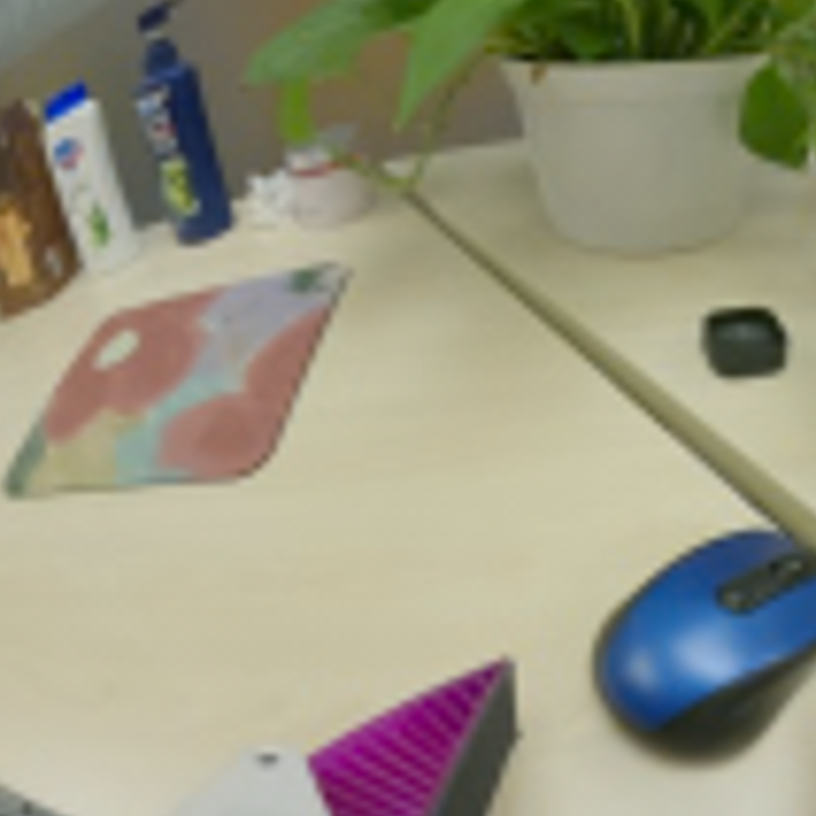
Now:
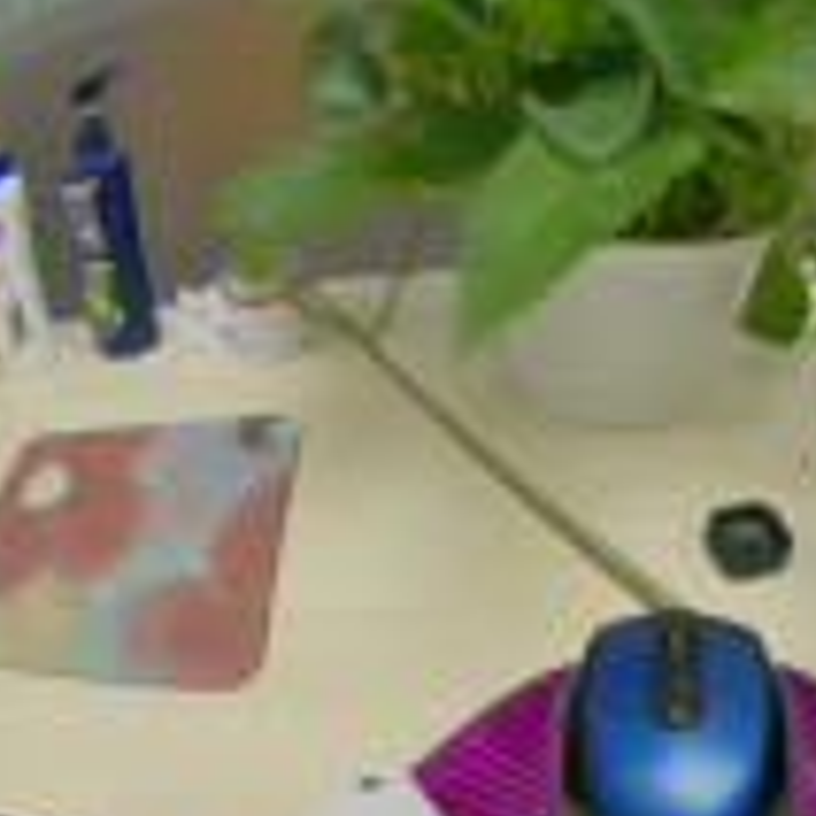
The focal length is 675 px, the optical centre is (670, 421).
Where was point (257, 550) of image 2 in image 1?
[291, 367]
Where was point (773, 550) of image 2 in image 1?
[769, 350]
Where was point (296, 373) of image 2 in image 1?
[353, 232]
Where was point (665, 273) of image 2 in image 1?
[657, 89]
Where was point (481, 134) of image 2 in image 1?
out of view
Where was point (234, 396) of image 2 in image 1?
[293, 255]
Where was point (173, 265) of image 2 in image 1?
[252, 165]
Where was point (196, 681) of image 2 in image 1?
[216, 474]
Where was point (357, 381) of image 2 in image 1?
[406, 232]
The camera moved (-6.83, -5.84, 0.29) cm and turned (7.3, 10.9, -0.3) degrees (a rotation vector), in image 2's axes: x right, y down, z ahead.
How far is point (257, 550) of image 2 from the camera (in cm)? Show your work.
In image 1: (291, 367)
Lens distortion: too large to triangulate
Estimated depth ~ 30.0 cm
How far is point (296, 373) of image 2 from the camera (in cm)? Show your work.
In image 1: (353, 232)
Lens distortion: too large to triangulate
Estimated depth ~ 43.5 cm
